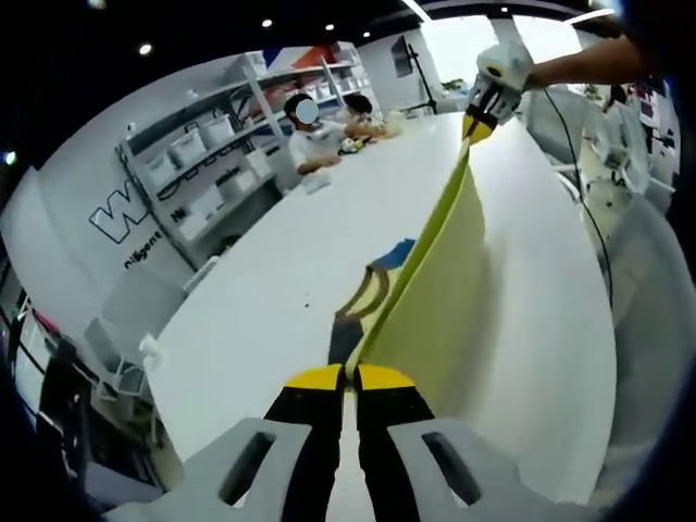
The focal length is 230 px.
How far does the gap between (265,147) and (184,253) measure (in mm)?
1552

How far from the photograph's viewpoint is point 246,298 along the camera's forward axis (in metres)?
0.57

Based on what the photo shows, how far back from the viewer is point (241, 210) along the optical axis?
95.67 inches

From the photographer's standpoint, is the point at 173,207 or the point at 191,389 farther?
the point at 173,207

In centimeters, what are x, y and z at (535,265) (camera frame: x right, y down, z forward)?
(33.0, 1.0, 32.0)

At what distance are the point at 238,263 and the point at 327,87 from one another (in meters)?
3.37

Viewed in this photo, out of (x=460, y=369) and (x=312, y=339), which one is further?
(x=312, y=339)

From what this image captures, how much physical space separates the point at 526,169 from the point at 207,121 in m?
3.02

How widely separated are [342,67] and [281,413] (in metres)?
4.79

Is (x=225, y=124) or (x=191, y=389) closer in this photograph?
(x=191, y=389)

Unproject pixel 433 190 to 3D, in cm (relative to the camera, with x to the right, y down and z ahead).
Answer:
(23.9, -20.5, 63.3)

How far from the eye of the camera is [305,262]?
590mm

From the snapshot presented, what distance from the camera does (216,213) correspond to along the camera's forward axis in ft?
5.90

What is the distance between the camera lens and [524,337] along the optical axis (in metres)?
0.25

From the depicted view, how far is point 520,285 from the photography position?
12.24 inches

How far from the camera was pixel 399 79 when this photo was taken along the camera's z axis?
11.601ft

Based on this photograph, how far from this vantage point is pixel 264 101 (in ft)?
6.25

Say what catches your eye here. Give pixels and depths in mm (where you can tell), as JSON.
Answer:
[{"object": "white table", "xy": [273, 294], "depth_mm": 539}, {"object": "garment", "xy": [440, 283]}]
